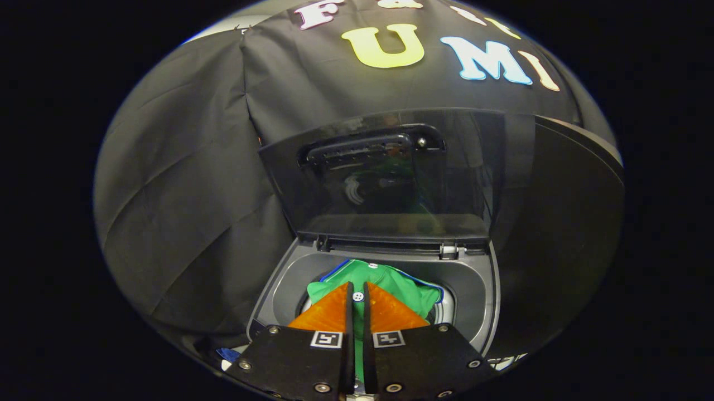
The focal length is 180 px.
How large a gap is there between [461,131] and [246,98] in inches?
32.17

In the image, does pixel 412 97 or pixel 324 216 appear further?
pixel 412 97

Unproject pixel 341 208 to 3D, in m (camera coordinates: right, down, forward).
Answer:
(-0.039, 0.000, 0.330)

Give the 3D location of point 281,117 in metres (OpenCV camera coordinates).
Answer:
(-0.330, -0.424, 0.606)

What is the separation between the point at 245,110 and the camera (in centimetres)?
52.9

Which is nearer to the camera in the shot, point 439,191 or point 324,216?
point 439,191

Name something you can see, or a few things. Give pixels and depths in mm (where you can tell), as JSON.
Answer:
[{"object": "washing machine", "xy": [474, 289]}, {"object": "lid", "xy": [385, 178], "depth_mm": 267}, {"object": "green garment", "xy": [385, 280]}]

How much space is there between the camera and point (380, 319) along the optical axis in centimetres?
8.6

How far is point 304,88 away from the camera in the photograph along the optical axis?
0.553 metres

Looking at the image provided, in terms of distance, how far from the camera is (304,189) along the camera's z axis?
12.51 inches

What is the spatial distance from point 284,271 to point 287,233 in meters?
0.468

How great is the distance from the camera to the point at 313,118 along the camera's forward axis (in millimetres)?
632

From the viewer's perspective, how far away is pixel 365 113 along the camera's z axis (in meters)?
0.617

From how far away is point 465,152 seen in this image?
0.206 meters

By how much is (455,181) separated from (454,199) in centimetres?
3.5

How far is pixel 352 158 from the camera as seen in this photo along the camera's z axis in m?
0.258

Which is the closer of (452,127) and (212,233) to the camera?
(452,127)

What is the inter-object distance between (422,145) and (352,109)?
53.5 cm
